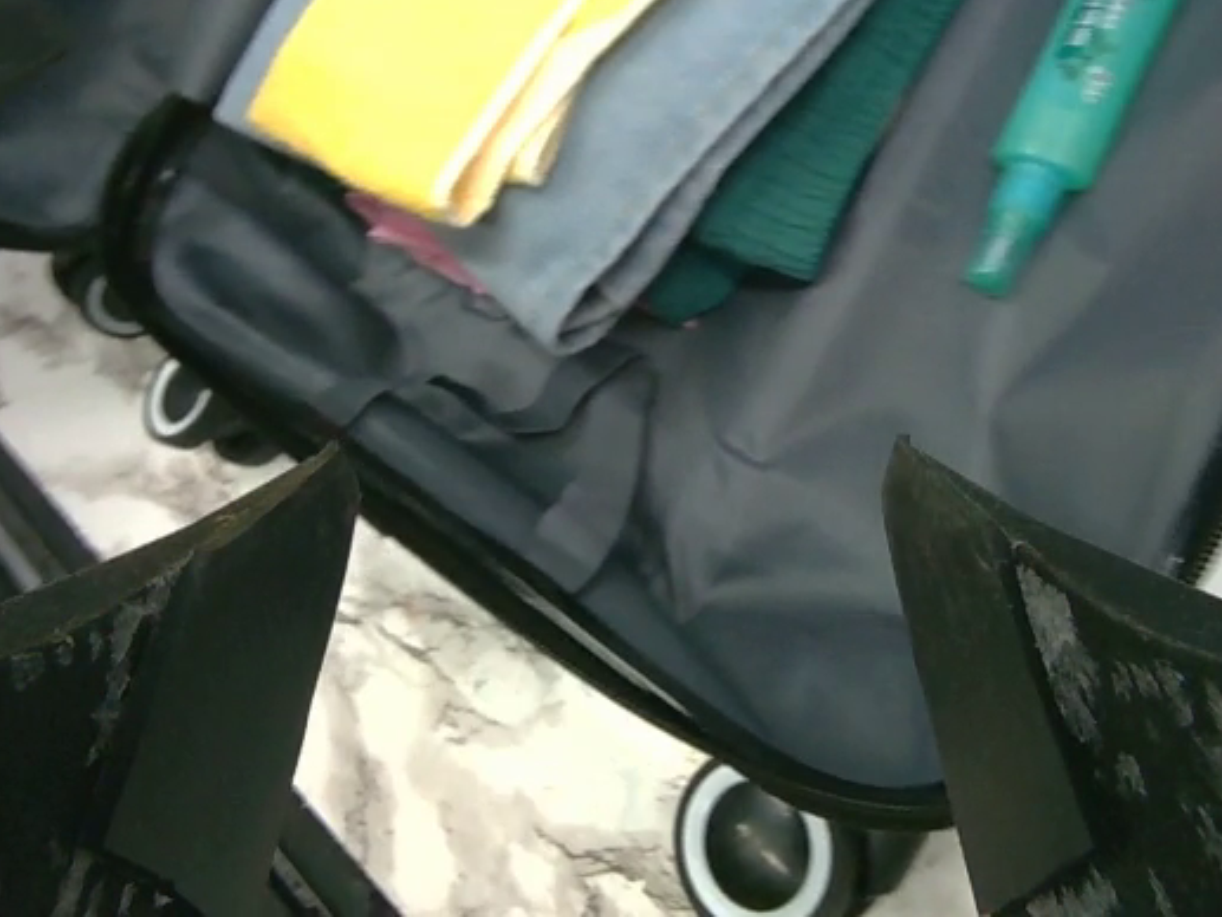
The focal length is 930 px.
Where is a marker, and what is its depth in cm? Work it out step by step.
Pixel: (1097, 20)
Endpoints: (1055, 28), (1143, 72)
Size in the image = sqrt((1143 - 1055)**2 + (72 - 28)**2) = 98 px
Physical size ~ 3.3 cm
Depth = focal length * physical size / size in the image = 930 * 3.3 / 98 = 31.3 cm
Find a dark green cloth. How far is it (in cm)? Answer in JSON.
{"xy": [837, 138], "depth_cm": 32.6}
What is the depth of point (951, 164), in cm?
32.9
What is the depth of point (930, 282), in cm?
32.5
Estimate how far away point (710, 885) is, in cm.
26.5
